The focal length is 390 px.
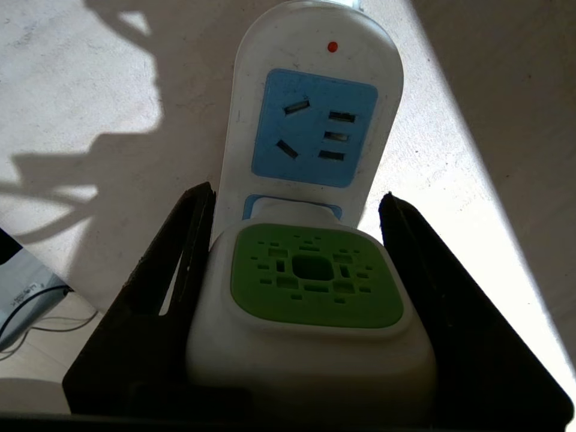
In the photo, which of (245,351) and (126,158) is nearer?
(245,351)

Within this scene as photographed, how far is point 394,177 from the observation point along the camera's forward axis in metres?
0.196

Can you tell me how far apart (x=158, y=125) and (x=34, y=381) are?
4.481ft

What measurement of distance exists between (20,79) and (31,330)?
3.907ft

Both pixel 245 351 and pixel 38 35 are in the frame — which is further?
pixel 38 35

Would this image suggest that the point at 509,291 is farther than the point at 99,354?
Yes

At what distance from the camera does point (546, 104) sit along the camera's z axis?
196 millimetres

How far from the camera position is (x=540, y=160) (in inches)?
8.19

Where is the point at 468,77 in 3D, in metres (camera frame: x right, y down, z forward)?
(0.082, -0.064, 0.183)

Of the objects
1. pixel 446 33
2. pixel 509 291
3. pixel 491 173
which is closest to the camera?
pixel 446 33

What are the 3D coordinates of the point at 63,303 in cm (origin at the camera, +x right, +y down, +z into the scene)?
(-63.4, 24.8, 106.2)

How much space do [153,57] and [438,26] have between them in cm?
12.2

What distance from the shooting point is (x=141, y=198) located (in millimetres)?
180

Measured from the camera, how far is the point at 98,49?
0.493 feet

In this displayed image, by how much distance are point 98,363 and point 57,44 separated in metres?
0.133

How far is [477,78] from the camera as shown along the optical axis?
0.184m

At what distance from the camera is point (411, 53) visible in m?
0.173

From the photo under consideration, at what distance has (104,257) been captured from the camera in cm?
19.2

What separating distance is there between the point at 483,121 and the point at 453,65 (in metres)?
0.033

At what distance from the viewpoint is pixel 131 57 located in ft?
0.504

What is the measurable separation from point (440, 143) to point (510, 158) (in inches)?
1.62

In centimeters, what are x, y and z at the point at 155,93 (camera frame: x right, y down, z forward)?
(-5.6, -5.1, 16.1)

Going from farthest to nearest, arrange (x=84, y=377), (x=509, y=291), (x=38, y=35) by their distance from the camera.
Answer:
(x=509, y=291)
(x=38, y=35)
(x=84, y=377)
